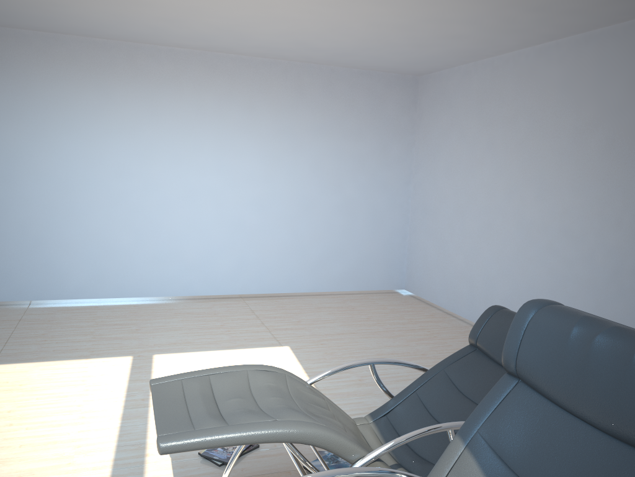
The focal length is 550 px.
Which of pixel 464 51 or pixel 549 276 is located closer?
pixel 549 276

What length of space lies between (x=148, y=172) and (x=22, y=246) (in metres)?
1.57

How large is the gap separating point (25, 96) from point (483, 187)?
5003 mm

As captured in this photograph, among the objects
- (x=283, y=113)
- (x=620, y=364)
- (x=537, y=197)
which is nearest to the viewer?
(x=620, y=364)

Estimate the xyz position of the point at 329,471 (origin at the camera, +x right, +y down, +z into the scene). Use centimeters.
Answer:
(4, 79, 186)

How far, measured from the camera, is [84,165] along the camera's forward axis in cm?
611

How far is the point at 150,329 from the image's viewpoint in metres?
5.45

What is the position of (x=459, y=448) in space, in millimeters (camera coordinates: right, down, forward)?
(492, 724, 1902)

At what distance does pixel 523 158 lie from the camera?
5431 millimetres

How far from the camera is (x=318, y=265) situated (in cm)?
721

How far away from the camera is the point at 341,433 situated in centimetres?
219

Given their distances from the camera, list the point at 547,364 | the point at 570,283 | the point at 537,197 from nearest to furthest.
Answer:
1. the point at 547,364
2. the point at 570,283
3. the point at 537,197

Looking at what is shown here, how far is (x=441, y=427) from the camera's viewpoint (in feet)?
7.36

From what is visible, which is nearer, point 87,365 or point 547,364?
point 547,364

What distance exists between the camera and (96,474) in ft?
9.64

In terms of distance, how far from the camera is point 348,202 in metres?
7.23

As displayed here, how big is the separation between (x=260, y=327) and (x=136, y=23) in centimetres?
321

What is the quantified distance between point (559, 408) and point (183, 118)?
5.53 m

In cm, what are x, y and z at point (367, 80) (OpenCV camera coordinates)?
(64, -203, 708)

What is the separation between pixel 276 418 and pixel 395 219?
5.58m

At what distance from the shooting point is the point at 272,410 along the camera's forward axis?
2.25 m

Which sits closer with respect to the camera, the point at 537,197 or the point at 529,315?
the point at 529,315

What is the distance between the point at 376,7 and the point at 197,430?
11.5 feet
